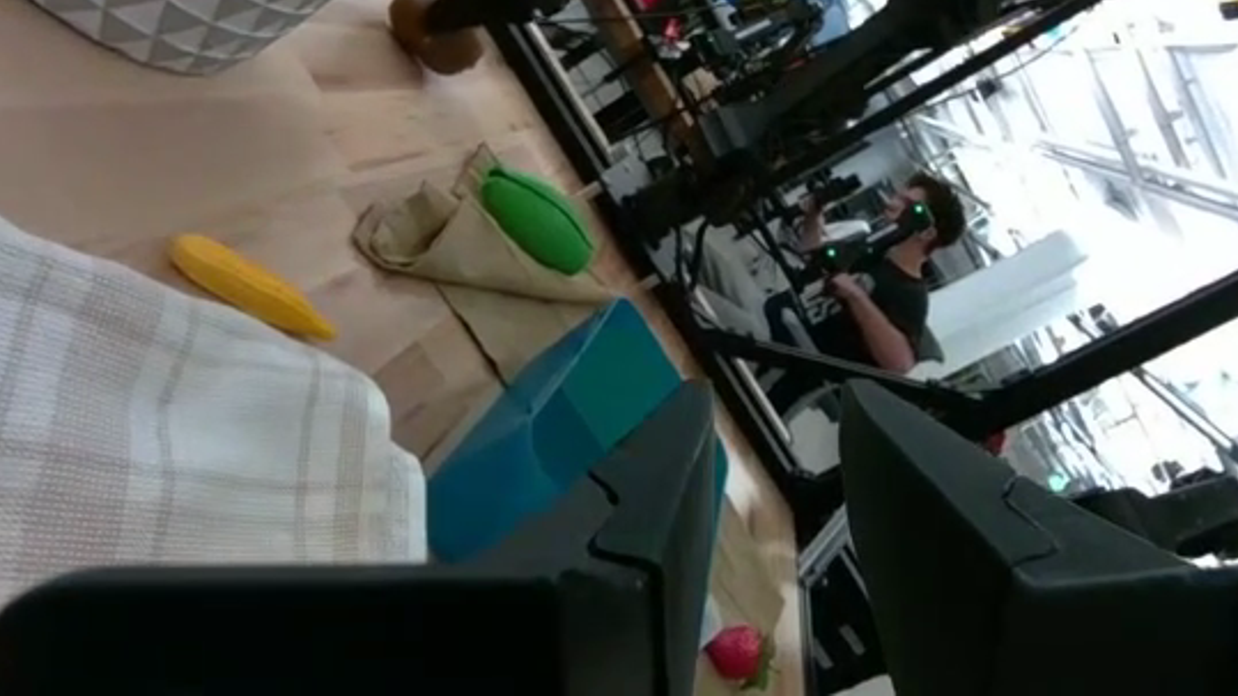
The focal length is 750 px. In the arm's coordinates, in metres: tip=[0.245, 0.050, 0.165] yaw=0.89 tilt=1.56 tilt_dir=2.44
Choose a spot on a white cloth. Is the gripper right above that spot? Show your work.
White cloth: at (189, 446)
Going straight down, the gripper lands: below the image
Error right in the image ~ -0.033 m
Error up in the image ~ 0.075 m
Image right, in the arm's axes = (cos(yaw), sin(yaw)) = (cos(0.89), sin(0.89)) = (0.629, 0.777)
Image up, in the arm's axes = (-sin(yaw), cos(yaw)) = (-0.777, 0.629)
Move = error right * image right + error up * image up = -0.033 * (0.629, 0.777) + 0.075 * (-0.777, 0.629) = (-0.079, 0.022) m
New position = tip + move = (0.245, 0.050) + (-0.079, 0.022) = (0.166, 0.072) m
Length of the move = sqrt((-0.079)**2 + 0.022**2) = 0.082 m
Lined up (within 0.02 m)? 0.082 >= 0.02, so no
